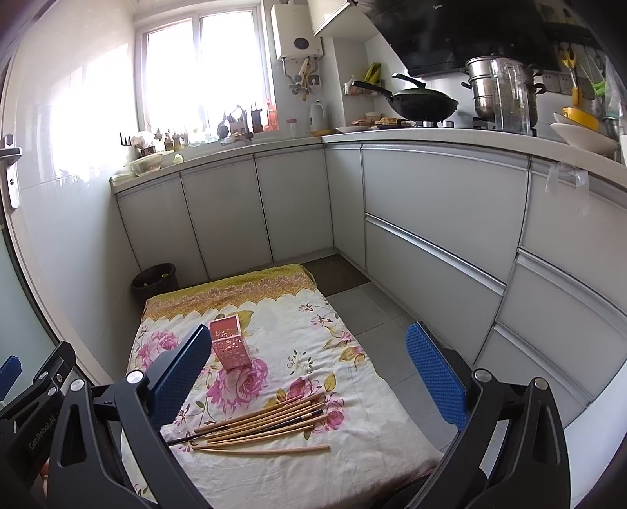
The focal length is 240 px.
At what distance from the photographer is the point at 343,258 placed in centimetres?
157.2

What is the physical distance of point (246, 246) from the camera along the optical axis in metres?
1.354

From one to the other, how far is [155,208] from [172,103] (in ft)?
3.270

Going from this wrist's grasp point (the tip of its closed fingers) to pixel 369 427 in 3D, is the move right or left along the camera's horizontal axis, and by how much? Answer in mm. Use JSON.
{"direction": "right", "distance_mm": 105}

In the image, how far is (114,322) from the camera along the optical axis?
2.430 ft

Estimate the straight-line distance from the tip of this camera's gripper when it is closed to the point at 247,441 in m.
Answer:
0.374

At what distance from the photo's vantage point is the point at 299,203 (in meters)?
1.362

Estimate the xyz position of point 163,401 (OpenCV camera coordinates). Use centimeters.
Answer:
(-5.1, 5.0, 6.2)

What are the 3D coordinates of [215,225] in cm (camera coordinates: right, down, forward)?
(-50.9, -18.4, 123.8)

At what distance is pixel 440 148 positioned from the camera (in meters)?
0.566

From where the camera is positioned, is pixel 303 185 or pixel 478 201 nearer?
pixel 478 201

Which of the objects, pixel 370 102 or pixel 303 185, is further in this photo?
pixel 370 102

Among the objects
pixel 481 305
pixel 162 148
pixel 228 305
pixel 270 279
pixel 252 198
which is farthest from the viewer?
pixel 162 148

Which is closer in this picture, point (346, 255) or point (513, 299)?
point (513, 299)

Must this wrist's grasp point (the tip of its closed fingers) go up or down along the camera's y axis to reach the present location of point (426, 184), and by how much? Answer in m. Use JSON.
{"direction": "up", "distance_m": 0.271}

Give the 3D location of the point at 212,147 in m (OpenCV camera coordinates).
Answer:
(-0.694, -0.801, 1.510)

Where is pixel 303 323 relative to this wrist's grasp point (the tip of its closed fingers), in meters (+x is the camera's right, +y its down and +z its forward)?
(-0.017, 0.136, 0.497)

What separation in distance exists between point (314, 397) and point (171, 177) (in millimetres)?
1178

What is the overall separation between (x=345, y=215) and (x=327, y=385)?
98.1 cm

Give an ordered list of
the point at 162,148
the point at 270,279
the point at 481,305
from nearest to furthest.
the point at 481,305
the point at 270,279
the point at 162,148

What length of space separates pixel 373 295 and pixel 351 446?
3.043 ft

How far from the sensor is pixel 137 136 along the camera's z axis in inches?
48.61

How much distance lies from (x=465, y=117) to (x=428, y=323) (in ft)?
3.313

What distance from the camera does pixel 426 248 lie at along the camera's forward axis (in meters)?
0.752

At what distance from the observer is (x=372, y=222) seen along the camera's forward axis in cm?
104.8

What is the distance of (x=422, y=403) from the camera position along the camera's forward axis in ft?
2.058

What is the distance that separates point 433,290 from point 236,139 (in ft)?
4.839
